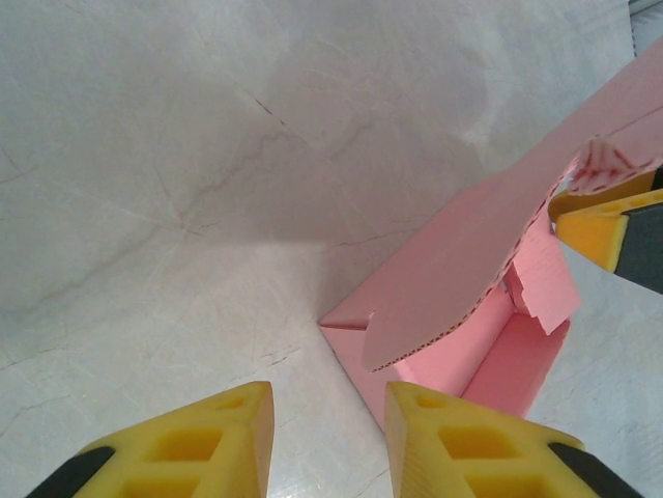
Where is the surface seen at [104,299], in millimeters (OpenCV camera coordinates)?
(-77, 17, 141)

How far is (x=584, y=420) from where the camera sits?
36.1 centimetres

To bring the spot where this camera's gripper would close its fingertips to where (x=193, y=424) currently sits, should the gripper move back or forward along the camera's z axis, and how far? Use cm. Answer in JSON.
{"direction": "back", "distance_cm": 2.2}

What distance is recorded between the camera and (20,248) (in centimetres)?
12.8

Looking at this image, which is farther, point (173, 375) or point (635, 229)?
point (635, 229)

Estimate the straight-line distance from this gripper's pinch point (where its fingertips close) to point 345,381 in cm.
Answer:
11.3

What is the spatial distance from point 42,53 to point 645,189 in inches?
12.37

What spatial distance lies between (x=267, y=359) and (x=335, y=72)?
5.93 inches

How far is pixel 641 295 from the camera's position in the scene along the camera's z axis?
483 mm

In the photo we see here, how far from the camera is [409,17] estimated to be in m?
0.260

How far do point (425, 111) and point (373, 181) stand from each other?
72mm

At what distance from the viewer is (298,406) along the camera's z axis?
0.604 feet

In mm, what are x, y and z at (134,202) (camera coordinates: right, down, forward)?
(-71, -18, 150)

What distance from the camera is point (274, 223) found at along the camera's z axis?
185 millimetres

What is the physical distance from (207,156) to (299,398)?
0.374ft

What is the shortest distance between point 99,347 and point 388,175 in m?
0.167

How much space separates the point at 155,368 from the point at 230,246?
0.055 m

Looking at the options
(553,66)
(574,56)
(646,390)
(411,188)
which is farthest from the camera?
(646,390)

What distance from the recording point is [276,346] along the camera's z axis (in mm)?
180

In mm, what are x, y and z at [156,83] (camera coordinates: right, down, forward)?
(-66, -65, 159)

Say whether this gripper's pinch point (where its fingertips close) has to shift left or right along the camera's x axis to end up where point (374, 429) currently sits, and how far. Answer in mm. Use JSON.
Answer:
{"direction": "right", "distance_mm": 25}

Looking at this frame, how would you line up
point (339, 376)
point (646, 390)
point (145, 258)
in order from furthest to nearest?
point (646, 390) > point (339, 376) > point (145, 258)

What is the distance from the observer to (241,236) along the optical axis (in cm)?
17.5

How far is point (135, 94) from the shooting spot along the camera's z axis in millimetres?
153

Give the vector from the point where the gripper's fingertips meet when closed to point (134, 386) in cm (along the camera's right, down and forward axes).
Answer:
(-6.9, 1.3, 5.1)

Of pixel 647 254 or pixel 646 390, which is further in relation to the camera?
pixel 646 390
